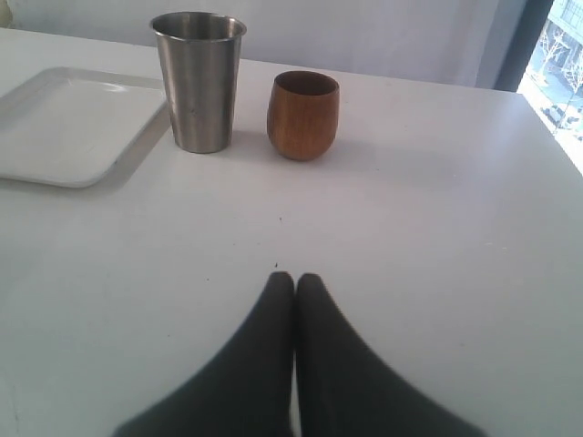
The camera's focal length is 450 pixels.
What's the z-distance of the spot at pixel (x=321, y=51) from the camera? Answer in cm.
74.7 cm
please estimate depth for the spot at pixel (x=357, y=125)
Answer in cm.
58.0 cm
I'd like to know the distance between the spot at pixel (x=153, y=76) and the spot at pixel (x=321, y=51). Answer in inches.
10.8 in
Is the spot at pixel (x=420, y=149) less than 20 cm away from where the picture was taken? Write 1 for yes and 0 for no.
0
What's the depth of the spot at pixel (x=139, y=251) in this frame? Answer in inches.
14.2 in
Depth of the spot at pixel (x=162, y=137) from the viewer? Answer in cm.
51.1 cm
